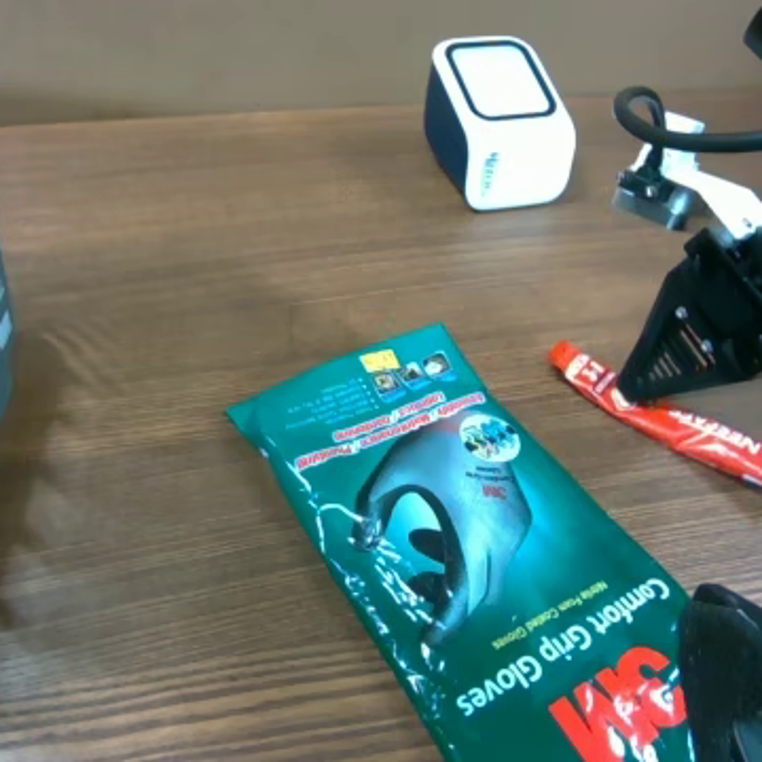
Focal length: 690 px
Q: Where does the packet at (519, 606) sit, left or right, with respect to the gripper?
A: right
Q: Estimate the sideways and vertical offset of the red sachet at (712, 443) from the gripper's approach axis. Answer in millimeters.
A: right: 202 mm and down: 115 mm
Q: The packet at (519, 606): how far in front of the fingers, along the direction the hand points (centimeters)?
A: 15 cm
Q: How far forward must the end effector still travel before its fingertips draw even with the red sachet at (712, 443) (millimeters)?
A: 239 mm
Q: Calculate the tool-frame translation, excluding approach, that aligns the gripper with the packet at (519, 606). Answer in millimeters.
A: right: 79 mm and down: 138 mm
